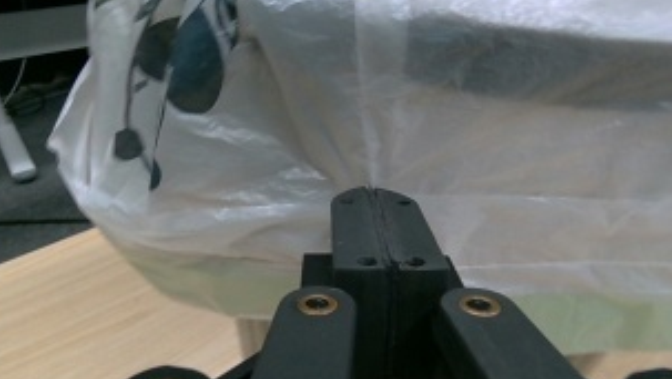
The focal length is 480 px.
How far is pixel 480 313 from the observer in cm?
7.0

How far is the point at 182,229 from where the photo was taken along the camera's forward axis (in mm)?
118

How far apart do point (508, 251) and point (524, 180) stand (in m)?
0.02

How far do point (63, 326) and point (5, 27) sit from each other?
5.502ft

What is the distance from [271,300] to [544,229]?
0.07 metres

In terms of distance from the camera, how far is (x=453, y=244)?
121 millimetres

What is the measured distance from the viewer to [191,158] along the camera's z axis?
12.4cm

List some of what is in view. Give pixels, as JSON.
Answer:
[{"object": "bag", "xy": [526, 107]}]

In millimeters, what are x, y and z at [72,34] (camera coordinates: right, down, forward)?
(-952, -559, 1735)

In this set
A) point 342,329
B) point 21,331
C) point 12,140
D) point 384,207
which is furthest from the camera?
point 12,140

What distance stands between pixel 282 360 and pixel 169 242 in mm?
69

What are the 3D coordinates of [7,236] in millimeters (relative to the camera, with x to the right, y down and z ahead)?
(-895, 127, 1289)

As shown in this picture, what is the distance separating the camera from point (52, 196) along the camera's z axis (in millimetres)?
1442

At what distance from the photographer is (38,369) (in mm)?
299

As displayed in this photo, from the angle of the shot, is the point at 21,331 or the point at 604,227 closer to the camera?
the point at 604,227

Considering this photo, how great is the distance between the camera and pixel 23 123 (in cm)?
176.8

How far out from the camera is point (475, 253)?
0.399 ft

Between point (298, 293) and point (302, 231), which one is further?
point (302, 231)
